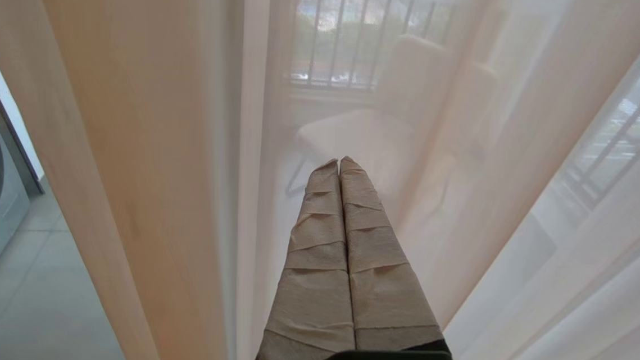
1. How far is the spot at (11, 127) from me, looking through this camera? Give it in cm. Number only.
133.3
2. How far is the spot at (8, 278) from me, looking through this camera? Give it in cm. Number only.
128.8
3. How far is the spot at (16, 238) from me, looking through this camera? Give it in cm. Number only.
140.1
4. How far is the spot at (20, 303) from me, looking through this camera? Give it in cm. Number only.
123.4
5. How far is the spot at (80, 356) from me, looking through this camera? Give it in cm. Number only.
114.8
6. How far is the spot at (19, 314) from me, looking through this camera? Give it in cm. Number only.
120.9
